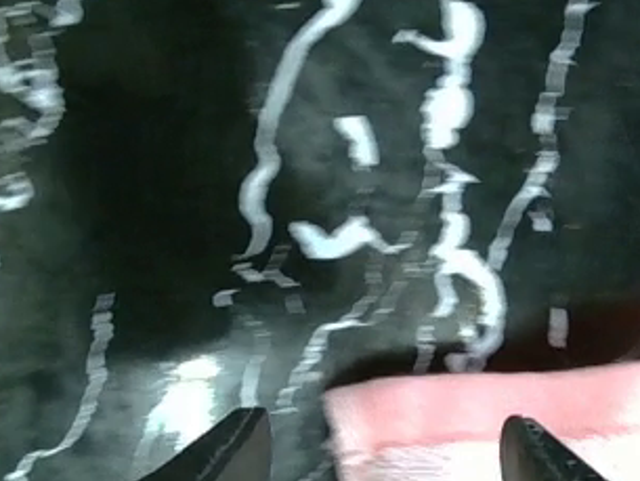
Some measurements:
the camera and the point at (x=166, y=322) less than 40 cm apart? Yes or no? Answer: yes
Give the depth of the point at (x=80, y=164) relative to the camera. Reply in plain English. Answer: In this image, the depth of the point at (x=80, y=164) is roughly 15.3 cm.
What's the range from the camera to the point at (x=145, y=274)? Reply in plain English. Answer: From where the picture was taken, the point at (x=145, y=274) is about 16.2 cm away.
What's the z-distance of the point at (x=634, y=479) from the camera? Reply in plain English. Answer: Seen from the camera, the point at (x=634, y=479) lies at a depth of 17.1 cm.
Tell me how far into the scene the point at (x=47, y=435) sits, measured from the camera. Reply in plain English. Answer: The camera sees the point at (x=47, y=435) at a depth of 16.5 cm.
